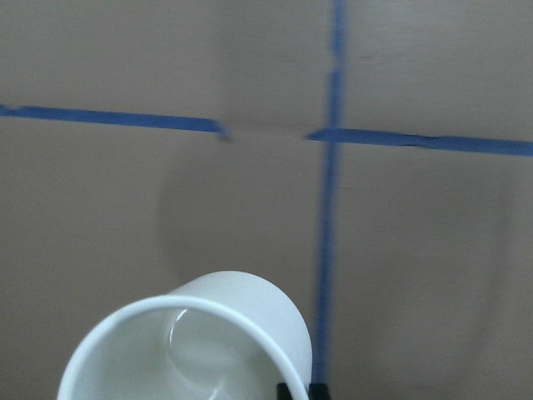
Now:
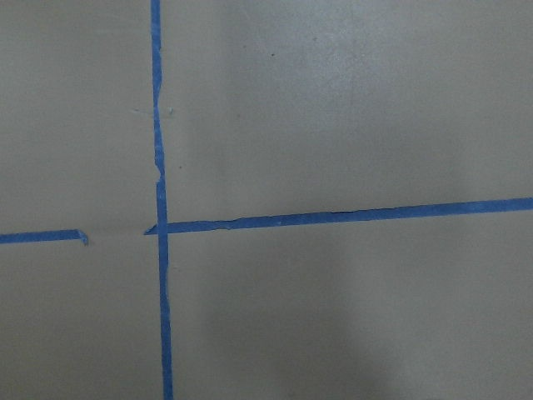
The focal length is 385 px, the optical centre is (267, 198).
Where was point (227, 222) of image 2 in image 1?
[427, 139]
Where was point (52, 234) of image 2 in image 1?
[178, 121]
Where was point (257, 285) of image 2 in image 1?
[456, 227]
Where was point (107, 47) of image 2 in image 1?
out of view
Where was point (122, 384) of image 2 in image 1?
hidden
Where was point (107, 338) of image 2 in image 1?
[237, 265]
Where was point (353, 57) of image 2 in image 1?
out of view
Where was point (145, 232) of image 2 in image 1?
[310, 135]
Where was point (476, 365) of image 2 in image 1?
out of view
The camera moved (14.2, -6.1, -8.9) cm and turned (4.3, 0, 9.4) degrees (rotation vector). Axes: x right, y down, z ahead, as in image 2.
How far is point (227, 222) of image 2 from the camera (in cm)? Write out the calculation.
In image 1: (427, 139)
Lens distortion: small
Without the rotation = (427, 139) rotated by (-4.3, 0, -9.4) degrees = (416, 143)
Parallax in x = 416 - 227 = 189 px
Pixels from centre = 416 - 267 = 149 px
Depth = (focal length × move right - pixels from centre × move ahead) / parallax = (385 × 14.2 - 149 × (-8.9)) / 189 = (5467 - (-1326.1)) / 189 = 6793.1 / 189 = 35.9 cm
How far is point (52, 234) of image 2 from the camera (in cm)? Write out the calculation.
In image 1: (178, 121)
Lens distortion: small
Without the rotation = (178, 121) rotated by (-4.3, 0, -9.4) degrees = (170, 166)
Parallax in x = 170 - 52 = 118 px
Pixels from centre = 170 - 267 = -97 px
Depth = (focal length × move right - pixels from centre × move ahead) / parallax = (385 × 14.2 - (-97) × (-8.9)) / 118 = (5467 - 863.3) / 118 = 4603.7 / 118 = 39.0 cm
